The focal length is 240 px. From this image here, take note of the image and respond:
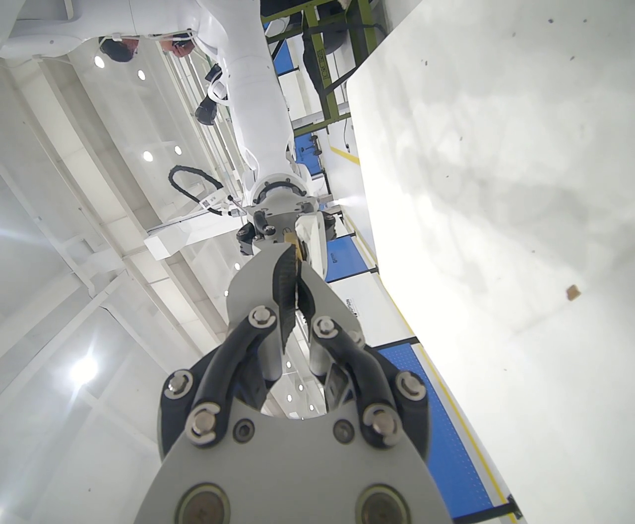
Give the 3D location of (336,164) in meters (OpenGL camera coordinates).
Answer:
(0.682, 1.869, -4.412)

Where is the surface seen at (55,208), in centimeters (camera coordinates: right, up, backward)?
(-274.1, 63.2, -247.6)

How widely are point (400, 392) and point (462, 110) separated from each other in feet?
0.894

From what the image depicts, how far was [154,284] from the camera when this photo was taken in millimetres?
3548

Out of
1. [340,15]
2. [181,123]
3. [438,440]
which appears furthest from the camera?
[181,123]

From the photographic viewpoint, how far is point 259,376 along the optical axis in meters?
0.085

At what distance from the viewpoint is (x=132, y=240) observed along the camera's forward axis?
125.28 inches

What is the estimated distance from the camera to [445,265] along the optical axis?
34.5 cm

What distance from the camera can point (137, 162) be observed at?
11.760ft

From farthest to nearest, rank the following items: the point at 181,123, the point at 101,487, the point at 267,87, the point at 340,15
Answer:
the point at 181,123 > the point at 101,487 > the point at 340,15 > the point at 267,87

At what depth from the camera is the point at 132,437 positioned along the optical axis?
2640 millimetres

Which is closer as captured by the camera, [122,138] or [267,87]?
[267,87]

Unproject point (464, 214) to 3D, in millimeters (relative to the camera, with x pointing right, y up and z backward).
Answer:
(189, 58, -267)

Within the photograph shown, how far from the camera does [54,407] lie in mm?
1997

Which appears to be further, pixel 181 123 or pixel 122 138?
pixel 181 123

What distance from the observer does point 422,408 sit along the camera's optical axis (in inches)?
2.60

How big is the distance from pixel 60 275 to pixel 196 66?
4.069 m

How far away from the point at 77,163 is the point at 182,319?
100.66 inches

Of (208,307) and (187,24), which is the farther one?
(208,307)

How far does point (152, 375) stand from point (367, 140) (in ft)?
12.386

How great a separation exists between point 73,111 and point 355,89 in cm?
400.3

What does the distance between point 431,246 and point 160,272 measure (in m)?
3.857

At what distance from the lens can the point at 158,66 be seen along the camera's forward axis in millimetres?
3938
